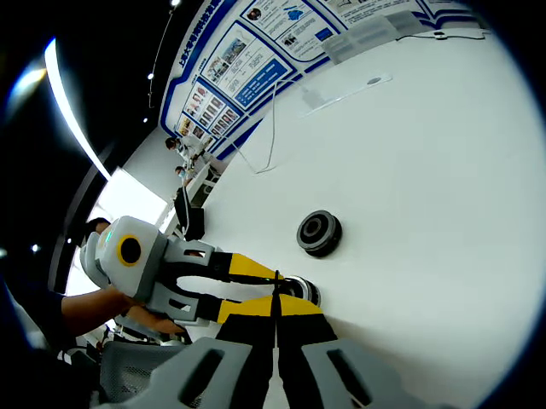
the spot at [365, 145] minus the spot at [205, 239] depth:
-234 mm.
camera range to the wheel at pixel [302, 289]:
130 mm.
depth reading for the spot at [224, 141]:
3206 mm.
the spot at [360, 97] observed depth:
289 mm.
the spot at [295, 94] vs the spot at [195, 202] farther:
The spot at [195, 202].
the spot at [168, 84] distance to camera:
2211 mm.
